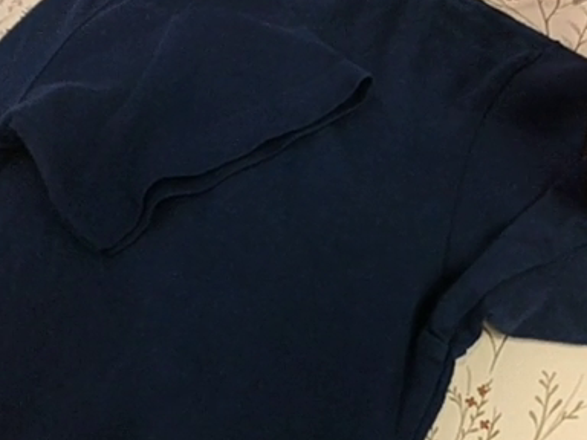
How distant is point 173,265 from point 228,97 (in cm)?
8.8

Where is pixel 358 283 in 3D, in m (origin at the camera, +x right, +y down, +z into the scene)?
(0.025, 0.024, 0.199)

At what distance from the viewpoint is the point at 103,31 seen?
28.6 cm

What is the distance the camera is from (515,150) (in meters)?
0.23

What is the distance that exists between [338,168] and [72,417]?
0.15 meters

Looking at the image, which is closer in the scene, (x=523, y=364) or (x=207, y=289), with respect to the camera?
(x=523, y=364)

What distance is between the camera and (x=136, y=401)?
18.1 centimetres

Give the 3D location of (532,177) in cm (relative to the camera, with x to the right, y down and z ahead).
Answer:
(10.8, -2.1, 21.9)

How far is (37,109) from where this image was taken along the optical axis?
0.718 ft

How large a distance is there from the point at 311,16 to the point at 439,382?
21.5 centimetres

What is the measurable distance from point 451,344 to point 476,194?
0.234 ft

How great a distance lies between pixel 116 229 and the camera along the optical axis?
0.714ft

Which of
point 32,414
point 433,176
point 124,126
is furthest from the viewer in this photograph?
point 124,126

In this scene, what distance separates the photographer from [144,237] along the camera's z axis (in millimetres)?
218

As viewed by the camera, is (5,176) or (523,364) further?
(5,176)

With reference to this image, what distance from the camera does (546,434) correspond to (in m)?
0.16

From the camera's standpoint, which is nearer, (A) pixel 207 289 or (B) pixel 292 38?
(A) pixel 207 289

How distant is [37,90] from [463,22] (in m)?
0.24

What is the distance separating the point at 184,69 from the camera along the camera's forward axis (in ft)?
0.85

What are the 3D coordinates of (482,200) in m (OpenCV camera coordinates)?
(0.081, -0.009, 0.214)

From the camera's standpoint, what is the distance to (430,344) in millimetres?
179

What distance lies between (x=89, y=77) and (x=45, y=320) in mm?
136

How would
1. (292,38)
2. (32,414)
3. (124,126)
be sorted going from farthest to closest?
(292,38)
(124,126)
(32,414)
